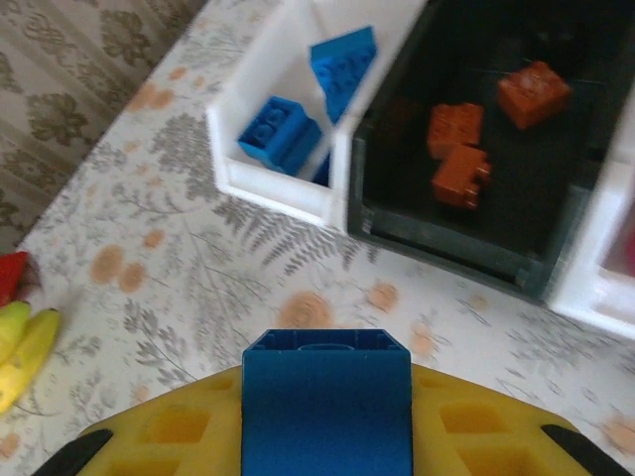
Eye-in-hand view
Prompt: Estimate the distance that separates the spot at pixel (466, 350) and the spot at pixel (287, 385). Measure in cm.
Response: 18.0 cm.

Prompt: distance camera the spot at pixel (308, 279)
Measure in cm.
Response: 28.0 cm.

Prompt: Of the two, the spot at pixel (466, 350) and the spot at pixel (241, 174), which is closest to the camera?
Response: The spot at pixel (466, 350).

Prompt: Which is the far one, the spot at pixel (575, 56) or the spot at pixel (287, 385)?
Response: The spot at pixel (575, 56).

